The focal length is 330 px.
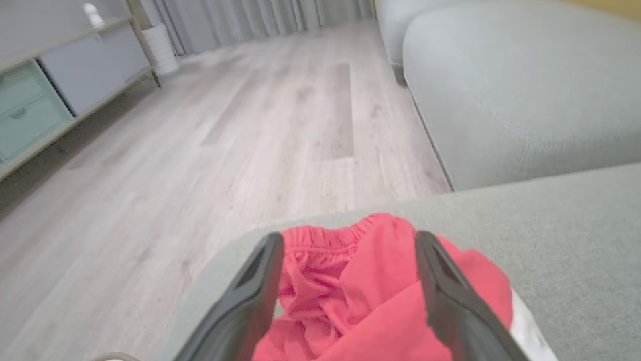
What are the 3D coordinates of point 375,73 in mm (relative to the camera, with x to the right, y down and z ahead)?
(316, -601, 1906)

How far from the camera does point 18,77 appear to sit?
1.565m

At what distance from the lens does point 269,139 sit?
147.9 cm

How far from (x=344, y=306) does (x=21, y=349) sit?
1.063m

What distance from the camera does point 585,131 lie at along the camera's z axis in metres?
0.481

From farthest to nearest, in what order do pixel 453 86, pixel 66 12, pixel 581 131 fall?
pixel 66 12
pixel 453 86
pixel 581 131

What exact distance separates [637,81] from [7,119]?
2.107 metres

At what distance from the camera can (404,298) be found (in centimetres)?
14.2

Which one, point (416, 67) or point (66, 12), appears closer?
point (416, 67)

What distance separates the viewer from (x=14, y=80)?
1539 mm

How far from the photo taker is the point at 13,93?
1.527 m

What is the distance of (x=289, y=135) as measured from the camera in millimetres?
1471

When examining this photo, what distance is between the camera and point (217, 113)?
1889mm

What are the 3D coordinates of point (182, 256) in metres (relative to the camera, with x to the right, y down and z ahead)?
(-0.401, 0.223, 0.965)

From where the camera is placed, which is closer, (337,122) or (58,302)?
(58,302)

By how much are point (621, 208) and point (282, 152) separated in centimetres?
116.4

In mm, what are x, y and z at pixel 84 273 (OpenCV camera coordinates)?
(-711, 281, 1002)

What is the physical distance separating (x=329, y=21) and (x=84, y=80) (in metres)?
2.172

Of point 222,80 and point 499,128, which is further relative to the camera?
point 222,80

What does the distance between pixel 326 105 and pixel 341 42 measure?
120.7 centimetres

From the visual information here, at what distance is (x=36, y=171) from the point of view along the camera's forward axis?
178.3 centimetres

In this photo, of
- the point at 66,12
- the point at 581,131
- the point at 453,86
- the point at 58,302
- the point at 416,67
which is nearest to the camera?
the point at 581,131

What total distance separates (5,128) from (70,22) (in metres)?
1.215
